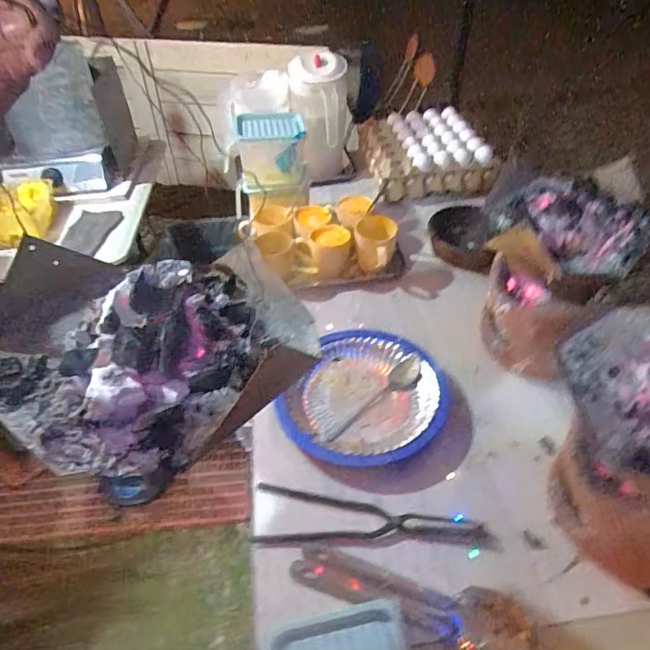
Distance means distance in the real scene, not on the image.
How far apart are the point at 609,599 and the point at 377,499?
0.277m

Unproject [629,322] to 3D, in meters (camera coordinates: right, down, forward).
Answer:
(0.342, -0.002, 0.543)

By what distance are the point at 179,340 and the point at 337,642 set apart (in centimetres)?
37.1

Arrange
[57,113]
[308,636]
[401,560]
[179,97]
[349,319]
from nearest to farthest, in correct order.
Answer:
1. [308,636]
2. [401,560]
3. [349,319]
4. [57,113]
5. [179,97]

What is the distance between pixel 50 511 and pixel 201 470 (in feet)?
1.421

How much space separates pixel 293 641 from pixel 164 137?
1839mm

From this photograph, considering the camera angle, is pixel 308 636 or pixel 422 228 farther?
pixel 422 228

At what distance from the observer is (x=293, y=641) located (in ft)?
1.708

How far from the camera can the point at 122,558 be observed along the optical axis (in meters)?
1.352

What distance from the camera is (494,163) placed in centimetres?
112.4

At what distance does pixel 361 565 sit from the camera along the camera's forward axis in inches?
22.89

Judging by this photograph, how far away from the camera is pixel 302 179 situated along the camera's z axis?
1.022m

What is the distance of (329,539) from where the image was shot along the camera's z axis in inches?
23.75

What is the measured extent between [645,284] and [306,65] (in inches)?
35.26

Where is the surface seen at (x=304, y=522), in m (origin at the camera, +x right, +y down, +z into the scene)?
(-0.026, 0.252, 0.619)

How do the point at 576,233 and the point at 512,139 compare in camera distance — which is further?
the point at 512,139

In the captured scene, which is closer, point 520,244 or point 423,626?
point 423,626

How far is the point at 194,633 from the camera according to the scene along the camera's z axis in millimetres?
1225

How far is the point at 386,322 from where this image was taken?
93.0cm

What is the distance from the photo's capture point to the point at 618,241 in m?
0.609

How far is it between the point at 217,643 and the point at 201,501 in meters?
0.373

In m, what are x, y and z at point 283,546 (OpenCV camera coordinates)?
(-0.051, 0.274, 0.597)

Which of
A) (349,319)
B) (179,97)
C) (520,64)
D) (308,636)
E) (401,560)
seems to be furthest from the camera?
(179,97)
